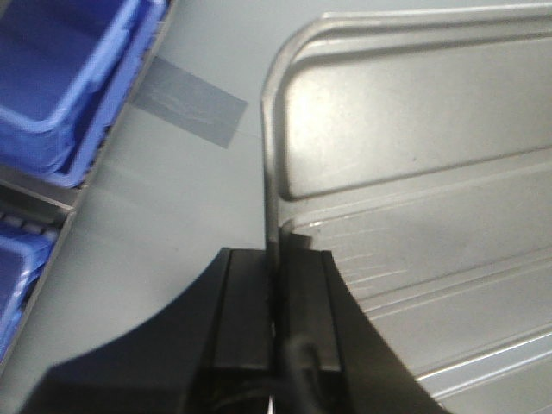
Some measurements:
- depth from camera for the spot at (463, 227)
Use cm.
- 19.0 centimetres
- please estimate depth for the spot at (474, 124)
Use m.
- 0.175 metres
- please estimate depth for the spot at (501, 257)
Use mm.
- 200 millimetres
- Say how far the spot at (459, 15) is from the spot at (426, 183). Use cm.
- 6.5 centimetres
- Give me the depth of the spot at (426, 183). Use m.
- 0.180 metres
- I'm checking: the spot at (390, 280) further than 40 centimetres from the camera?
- no
